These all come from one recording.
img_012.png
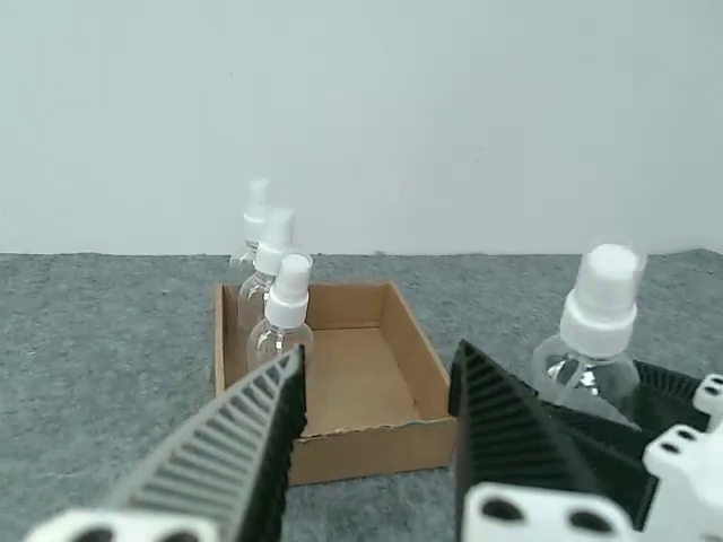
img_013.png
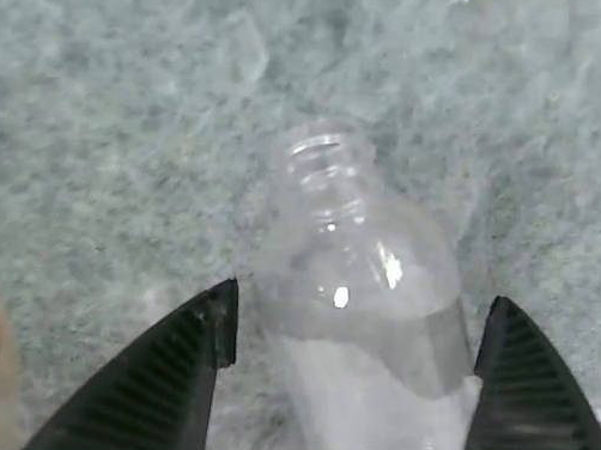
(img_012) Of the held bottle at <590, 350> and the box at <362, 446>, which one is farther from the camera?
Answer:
The box.
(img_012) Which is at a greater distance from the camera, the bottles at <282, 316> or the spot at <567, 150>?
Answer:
The spot at <567, 150>.
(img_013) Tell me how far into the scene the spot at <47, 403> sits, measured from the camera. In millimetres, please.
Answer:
163 millimeters.
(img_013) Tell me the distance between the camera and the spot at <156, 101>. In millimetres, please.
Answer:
127 millimeters.
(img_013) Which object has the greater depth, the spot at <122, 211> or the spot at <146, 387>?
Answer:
The spot at <122, 211>.
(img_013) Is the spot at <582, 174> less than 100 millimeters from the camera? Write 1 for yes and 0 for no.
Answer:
0
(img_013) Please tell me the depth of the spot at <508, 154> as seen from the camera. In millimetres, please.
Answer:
135 millimeters.
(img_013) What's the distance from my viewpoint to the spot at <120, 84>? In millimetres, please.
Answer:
125 millimeters.
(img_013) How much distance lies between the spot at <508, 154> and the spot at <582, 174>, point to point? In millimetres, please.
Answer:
20 millimeters.
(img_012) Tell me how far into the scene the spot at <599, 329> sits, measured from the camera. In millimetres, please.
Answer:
203 millimeters.
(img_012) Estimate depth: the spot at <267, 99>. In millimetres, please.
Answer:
508 millimeters.
